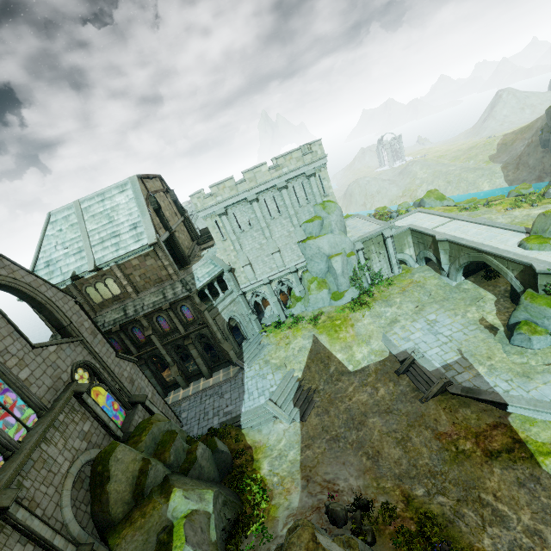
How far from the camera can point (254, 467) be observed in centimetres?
1905

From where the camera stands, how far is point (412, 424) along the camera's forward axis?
717 inches

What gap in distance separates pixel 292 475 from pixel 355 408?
6477mm

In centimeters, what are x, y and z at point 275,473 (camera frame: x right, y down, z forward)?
(-3, 1302, 1816)

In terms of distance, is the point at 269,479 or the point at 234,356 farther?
the point at 234,356

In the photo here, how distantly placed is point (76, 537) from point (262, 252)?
23.5 meters

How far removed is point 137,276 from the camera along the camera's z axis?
25.8m

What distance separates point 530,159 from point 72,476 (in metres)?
84.9

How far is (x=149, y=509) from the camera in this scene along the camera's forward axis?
42.5 feet

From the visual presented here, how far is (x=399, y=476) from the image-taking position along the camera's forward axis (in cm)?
1647

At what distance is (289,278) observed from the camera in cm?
3098

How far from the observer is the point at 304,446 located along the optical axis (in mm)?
19656

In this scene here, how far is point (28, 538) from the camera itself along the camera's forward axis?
422 inches

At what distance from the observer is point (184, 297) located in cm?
2592

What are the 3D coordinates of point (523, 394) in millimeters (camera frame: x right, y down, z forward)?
(14712, 7087, 16375)

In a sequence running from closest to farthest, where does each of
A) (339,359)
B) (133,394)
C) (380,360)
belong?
1. (133,394)
2. (380,360)
3. (339,359)

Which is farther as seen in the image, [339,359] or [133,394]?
[339,359]

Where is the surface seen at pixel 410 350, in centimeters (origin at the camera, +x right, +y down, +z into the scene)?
(1090, 609, 2228)

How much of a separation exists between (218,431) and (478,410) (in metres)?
18.2

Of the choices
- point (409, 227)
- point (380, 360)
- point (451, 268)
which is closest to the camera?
point (380, 360)

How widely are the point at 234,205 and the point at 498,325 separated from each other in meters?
24.8

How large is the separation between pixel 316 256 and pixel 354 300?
249 inches
